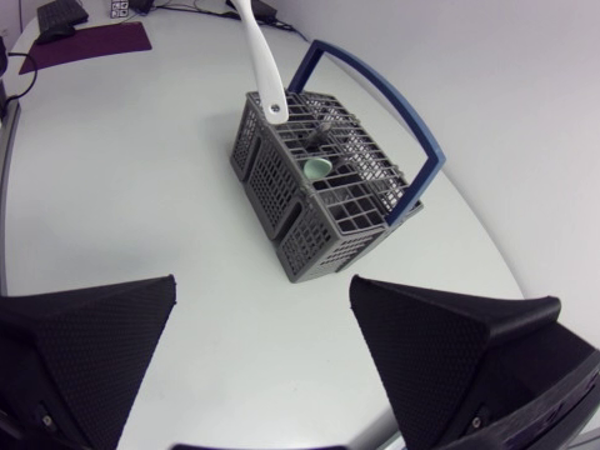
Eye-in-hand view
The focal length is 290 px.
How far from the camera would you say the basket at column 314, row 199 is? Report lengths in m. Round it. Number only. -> 0.26
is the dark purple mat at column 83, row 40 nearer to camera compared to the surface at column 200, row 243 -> no
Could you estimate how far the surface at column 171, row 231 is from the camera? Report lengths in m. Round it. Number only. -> 0.31
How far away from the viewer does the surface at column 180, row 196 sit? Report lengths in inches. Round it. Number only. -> 14
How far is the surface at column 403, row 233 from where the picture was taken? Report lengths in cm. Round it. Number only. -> 47
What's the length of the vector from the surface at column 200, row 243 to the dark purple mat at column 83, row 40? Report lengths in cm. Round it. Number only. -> 69
